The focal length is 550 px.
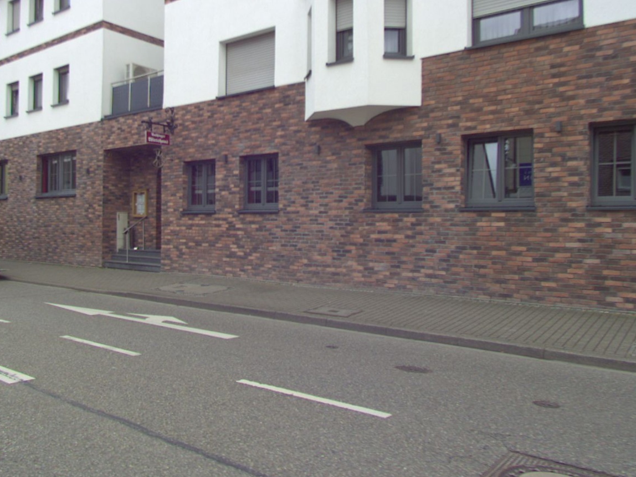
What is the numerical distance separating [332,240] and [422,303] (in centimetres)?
248

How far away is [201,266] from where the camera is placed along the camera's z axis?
13.4m

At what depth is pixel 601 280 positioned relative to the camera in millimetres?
8870

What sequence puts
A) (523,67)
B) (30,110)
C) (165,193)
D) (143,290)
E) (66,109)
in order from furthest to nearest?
1. (30,110)
2. (66,109)
3. (165,193)
4. (143,290)
5. (523,67)

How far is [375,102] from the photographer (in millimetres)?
10108

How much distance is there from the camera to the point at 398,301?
9.83 meters

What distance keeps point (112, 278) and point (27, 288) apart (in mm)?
2093

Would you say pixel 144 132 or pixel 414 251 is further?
pixel 144 132

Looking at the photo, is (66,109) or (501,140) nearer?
(501,140)

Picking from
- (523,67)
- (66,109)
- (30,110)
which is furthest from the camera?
(30,110)

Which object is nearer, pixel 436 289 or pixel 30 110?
pixel 436 289

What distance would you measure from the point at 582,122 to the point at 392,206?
3465 mm

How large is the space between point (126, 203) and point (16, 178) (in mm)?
5273

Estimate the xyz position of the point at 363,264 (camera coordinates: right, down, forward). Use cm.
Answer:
(86, 48, 1099)

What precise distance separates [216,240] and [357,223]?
381 cm

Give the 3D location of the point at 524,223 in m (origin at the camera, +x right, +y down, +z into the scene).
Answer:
(3.28, -0.25, 9.43)

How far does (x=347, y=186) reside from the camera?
11.1 m

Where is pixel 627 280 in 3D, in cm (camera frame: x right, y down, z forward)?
(444, 57, 875)

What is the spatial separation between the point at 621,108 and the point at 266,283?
23.2 feet

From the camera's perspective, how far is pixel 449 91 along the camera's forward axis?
10046mm

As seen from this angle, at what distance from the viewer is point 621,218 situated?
28.6 feet

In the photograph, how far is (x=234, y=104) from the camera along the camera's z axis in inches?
502

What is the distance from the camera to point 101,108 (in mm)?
15612
